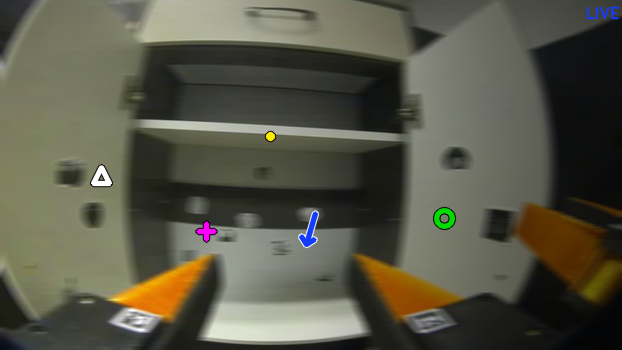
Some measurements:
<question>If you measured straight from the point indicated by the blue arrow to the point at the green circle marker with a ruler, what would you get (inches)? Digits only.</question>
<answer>15.3</answer>
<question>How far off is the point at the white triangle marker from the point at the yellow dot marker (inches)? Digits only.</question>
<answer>11.5</answer>
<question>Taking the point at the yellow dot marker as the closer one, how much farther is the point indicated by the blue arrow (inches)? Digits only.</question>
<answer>8.0</answer>
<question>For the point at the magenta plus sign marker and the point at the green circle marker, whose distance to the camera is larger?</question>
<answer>point at the magenta plus sign marker</answer>
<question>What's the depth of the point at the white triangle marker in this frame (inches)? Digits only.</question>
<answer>10.8</answer>
